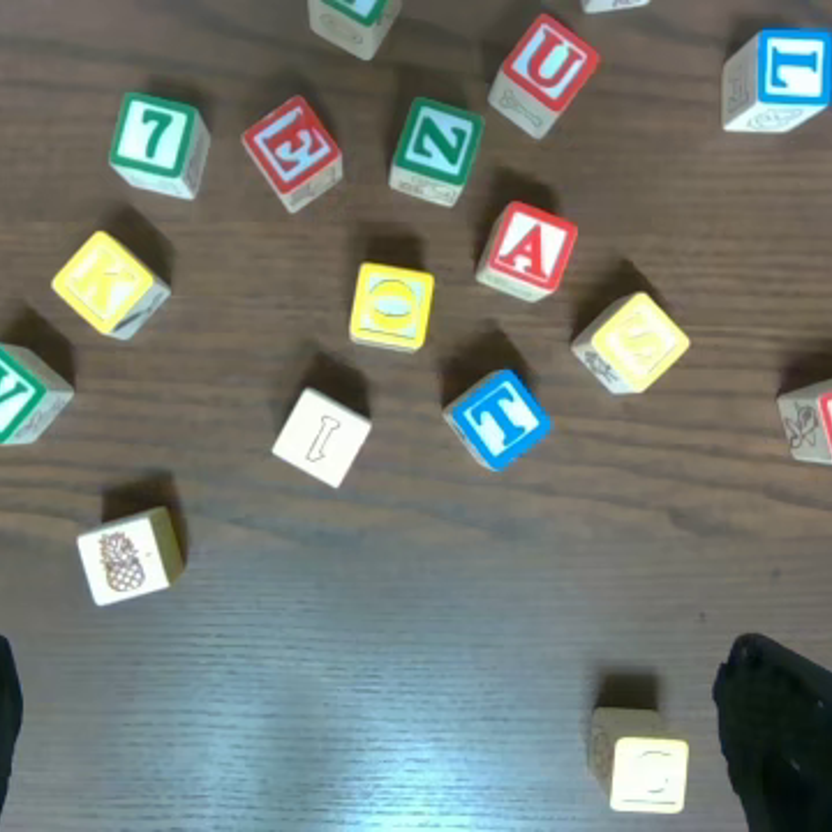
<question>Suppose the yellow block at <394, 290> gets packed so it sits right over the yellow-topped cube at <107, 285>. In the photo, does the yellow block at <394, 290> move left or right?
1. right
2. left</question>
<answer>2</answer>
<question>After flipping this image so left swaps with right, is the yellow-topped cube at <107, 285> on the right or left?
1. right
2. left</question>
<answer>1</answer>
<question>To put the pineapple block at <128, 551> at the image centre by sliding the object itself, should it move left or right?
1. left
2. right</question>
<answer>2</answer>
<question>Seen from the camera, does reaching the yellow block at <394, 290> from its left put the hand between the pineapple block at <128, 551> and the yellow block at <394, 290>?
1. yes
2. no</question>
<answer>1</answer>
